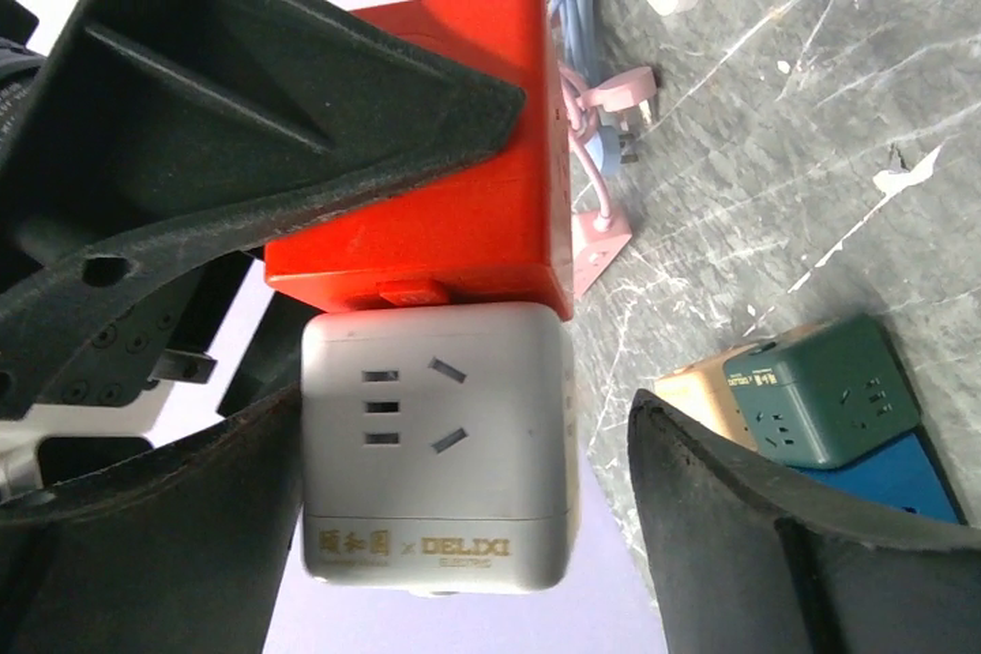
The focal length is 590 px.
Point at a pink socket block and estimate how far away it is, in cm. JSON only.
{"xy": [600, 245], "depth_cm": 45.2}
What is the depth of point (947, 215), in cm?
23.3
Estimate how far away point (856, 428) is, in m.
0.259
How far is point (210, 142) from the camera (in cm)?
11.4
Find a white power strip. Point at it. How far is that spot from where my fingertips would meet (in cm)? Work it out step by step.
Where the fingertips would meet: pixel (471, 399), depth: about 14.9 cm
White power strip: pixel (439, 425), depth: about 11.8 cm
Ahead = object depth - fingertip depth = 11.8 - 14.9 = -3.1 cm
Right of the fingertips: about -0.5 cm
Down from the fingertips: about 0.2 cm
Straight-line distance = sqrt(ahead^2 + right^2 + down^2) = sqrt((-3.1)^2 + (-0.5)^2 + 0.2^2) = 3.1 cm
